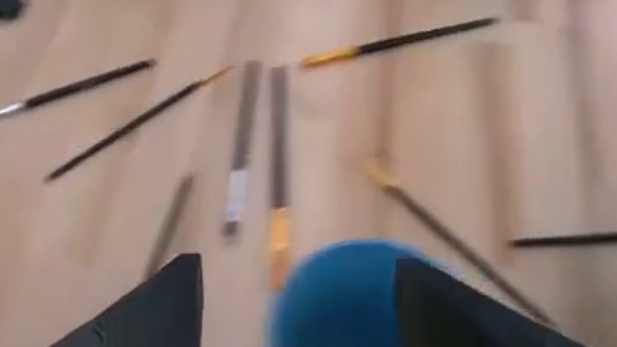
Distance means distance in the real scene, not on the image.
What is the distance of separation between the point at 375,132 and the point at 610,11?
0.253 m

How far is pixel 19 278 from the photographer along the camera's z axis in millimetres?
334

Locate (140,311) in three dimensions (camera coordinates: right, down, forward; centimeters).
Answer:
(-2.3, 1.9, 7.5)

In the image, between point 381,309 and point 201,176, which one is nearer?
point 381,309

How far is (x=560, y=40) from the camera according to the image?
48.6cm

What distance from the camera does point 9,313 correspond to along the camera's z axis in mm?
323

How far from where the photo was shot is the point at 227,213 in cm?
37.2

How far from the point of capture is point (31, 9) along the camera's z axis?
457 millimetres

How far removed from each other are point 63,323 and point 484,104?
337mm

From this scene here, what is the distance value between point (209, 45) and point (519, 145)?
24.8 centimetres

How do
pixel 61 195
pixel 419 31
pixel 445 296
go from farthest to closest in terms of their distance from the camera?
pixel 419 31 > pixel 61 195 > pixel 445 296

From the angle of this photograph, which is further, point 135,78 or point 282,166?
point 135,78

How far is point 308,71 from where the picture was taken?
0.446 meters

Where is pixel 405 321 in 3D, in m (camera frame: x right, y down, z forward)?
(0.017, 0.026, 0.099)

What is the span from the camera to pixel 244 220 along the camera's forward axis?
37.1 centimetres

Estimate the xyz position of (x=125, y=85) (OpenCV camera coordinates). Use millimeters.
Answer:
(-142, -68, 423)

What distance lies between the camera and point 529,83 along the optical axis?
45.8 cm

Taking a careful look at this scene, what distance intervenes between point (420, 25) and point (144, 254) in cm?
29.5

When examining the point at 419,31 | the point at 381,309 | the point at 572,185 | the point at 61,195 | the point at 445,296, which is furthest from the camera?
the point at 419,31

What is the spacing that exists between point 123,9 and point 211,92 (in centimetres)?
11.9

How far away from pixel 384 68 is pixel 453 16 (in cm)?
8.8

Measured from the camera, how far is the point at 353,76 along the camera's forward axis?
44.6cm
